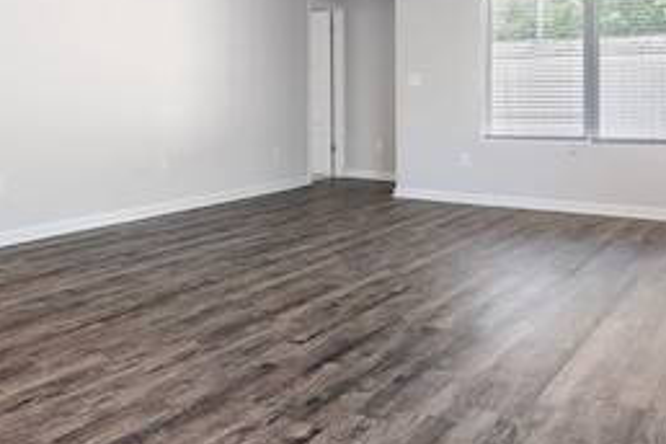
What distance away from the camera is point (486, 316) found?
408 centimetres

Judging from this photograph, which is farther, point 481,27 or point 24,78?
point 481,27

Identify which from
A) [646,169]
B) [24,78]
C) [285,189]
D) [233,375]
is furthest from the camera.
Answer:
[285,189]

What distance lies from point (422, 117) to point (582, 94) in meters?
1.48

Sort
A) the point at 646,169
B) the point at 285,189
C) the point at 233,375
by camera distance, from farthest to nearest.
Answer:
the point at 285,189, the point at 646,169, the point at 233,375

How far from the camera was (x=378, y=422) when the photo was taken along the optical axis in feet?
9.15

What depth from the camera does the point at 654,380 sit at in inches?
133

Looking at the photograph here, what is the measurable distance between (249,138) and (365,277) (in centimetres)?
366

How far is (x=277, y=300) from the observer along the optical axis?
4.19 metres

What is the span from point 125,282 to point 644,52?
5.05 metres

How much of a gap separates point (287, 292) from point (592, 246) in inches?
101

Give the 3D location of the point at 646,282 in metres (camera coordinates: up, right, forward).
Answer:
(-0.30, 1.74, 4.94)

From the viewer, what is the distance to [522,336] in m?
3.80

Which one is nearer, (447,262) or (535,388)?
(535,388)

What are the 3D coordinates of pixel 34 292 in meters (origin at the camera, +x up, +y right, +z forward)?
(-0.40, -1.65, 4.10)

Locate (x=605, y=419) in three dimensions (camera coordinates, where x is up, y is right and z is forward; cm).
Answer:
(-64, 88, 297)

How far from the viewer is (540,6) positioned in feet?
24.3

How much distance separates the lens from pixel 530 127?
7.62 m

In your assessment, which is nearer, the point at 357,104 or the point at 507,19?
the point at 507,19

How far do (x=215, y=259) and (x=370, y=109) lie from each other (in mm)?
5040

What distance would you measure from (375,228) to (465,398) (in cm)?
338

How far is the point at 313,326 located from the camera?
12.4 feet

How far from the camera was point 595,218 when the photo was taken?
7.18 metres
